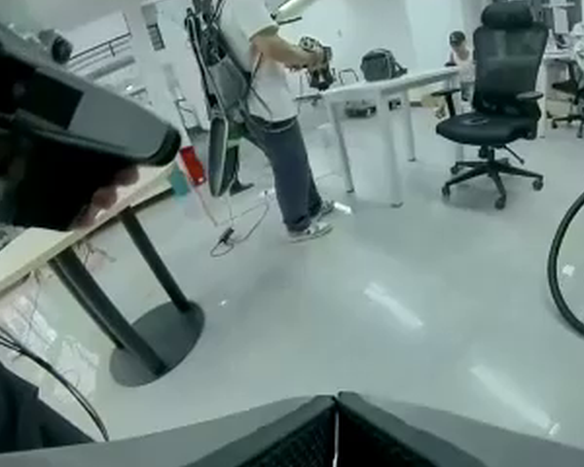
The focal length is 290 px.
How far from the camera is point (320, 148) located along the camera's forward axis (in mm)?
3592

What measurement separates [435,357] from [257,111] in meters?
1.362

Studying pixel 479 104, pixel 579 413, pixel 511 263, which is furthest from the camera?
pixel 479 104

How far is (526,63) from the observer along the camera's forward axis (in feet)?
4.227

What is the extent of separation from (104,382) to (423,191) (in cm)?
226.6

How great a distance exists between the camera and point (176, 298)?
154.3cm

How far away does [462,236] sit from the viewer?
139.0cm

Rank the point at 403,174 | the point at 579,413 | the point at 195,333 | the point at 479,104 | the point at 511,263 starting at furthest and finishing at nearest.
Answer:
1. the point at 403,174
2. the point at 479,104
3. the point at 195,333
4. the point at 511,263
5. the point at 579,413

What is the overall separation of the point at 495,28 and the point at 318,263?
1882mm

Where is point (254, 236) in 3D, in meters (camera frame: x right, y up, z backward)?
(-0.275, -0.020, -2.134)

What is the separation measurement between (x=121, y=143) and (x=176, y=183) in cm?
397.8

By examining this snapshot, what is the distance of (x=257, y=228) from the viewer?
87.04 inches

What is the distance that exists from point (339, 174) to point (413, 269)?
156.7 cm

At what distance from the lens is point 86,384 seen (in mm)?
1342

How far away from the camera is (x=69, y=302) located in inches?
89.05

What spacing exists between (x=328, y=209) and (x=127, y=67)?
3.556 m

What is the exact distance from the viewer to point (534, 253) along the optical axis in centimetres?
109.7

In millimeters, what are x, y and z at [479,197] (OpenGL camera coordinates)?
(1193, 247, -1648)

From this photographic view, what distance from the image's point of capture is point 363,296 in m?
1.280

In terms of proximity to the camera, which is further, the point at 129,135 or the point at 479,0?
the point at 479,0

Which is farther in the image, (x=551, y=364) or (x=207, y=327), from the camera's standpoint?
(x=207, y=327)

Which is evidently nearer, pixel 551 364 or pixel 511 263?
pixel 551 364

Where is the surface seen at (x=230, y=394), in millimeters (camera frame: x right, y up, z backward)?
(-253, -619, -1059)
